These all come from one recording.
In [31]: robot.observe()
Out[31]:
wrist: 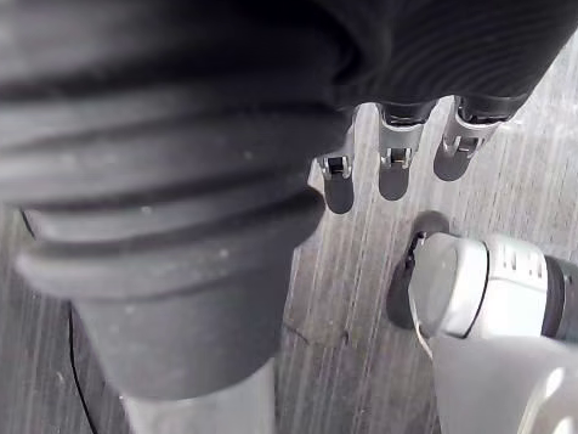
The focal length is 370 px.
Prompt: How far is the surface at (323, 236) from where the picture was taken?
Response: 62.0 centimetres

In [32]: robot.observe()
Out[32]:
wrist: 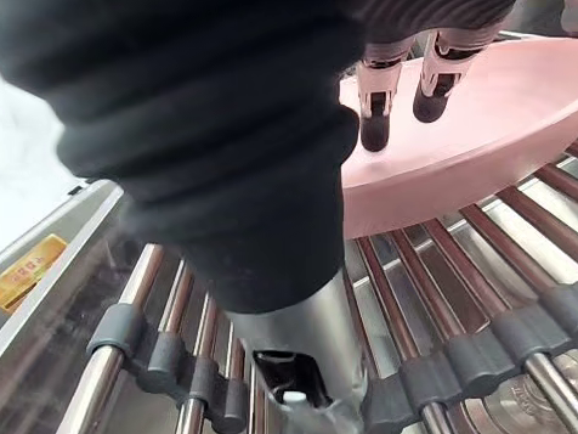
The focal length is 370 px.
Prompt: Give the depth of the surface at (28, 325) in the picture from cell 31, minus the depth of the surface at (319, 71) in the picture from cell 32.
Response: 76.4 centimetres

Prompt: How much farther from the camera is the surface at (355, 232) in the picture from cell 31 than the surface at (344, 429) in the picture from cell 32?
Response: 52.6 centimetres

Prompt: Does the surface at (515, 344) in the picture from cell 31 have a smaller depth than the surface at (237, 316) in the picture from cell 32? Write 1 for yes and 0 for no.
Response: 0

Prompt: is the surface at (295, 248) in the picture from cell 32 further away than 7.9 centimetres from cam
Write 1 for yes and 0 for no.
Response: 0

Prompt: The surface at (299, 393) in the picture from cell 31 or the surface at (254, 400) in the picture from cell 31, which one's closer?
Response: The surface at (254, 400) in the picture from cell 31

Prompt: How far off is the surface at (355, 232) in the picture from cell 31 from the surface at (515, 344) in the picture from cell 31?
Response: 40.3 centimetres

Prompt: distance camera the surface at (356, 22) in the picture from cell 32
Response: 5.2 centimetres

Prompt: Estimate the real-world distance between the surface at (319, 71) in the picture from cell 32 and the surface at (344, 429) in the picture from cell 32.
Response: 7.4 centimetres

